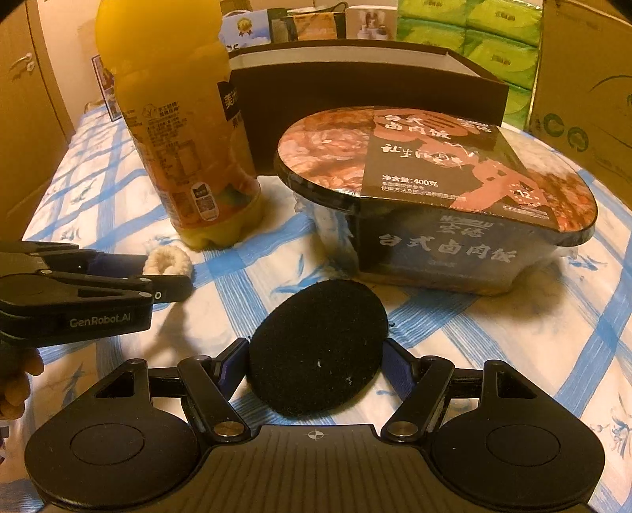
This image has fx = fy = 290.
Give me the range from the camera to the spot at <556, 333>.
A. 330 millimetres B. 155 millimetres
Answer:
B
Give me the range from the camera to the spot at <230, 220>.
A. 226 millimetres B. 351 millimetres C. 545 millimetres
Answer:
A
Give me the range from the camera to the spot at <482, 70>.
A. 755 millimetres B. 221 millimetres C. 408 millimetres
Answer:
B
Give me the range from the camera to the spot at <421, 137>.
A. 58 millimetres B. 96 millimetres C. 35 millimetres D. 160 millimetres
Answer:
D
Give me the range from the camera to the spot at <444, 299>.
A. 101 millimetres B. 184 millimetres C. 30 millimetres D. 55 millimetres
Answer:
B
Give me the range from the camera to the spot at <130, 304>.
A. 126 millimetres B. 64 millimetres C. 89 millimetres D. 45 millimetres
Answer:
A
